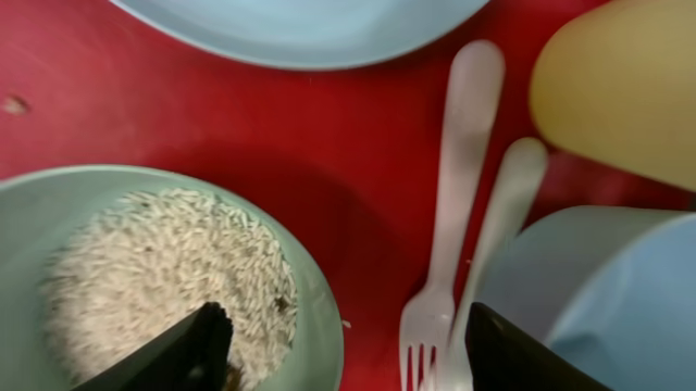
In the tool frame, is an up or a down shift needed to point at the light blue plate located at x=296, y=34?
Up
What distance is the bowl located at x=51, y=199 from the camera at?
Approx. 11.3 centimetres
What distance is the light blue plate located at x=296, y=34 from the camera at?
Approx. 11.9 centimetres
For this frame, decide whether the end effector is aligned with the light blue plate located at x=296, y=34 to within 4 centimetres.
No
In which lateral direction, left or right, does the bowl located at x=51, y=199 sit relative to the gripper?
Left
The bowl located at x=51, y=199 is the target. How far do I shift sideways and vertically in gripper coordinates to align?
Left by 9.5 centimetres, up by 2.2 centimetres
